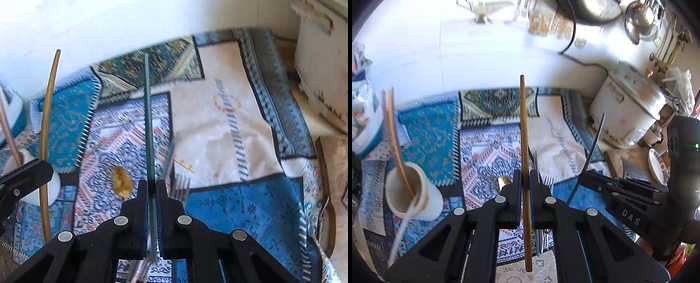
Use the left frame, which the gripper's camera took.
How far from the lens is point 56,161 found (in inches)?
12.31

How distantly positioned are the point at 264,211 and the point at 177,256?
187mm

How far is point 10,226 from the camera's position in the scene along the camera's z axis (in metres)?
0.25

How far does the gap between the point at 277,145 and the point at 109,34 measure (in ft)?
1.23

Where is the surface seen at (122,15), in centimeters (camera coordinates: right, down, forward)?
(-9.0, -24.8, 27.2)

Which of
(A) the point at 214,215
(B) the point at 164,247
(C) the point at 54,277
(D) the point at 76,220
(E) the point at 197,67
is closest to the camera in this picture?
(C) the point at 54,277

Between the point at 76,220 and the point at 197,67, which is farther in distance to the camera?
the point at 197,67

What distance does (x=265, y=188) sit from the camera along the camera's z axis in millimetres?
218

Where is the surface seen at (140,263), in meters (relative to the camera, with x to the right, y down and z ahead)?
(-0.039, 0.165, 0.195)

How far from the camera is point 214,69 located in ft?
1.14

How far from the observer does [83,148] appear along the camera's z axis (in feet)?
1.03

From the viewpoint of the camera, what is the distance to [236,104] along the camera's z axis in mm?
297

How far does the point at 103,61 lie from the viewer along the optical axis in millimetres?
350

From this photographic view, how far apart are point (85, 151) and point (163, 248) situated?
11.54 inches

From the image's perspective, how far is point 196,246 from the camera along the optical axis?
6.4cm

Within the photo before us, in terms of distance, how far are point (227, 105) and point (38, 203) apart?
0.39 m

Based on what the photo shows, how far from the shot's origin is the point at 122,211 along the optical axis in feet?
0.28

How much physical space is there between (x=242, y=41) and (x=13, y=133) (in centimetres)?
63.6

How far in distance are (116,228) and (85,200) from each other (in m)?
0.23

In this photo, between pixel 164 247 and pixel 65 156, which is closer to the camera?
pixel 164 247

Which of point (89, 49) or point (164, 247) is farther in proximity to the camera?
point (89, 49)

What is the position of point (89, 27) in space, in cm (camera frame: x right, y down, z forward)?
(-16.6, -24.0, 28.3)

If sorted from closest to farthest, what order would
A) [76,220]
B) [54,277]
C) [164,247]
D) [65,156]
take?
[54,277] < [164,247] < [76,220] < [65,156]
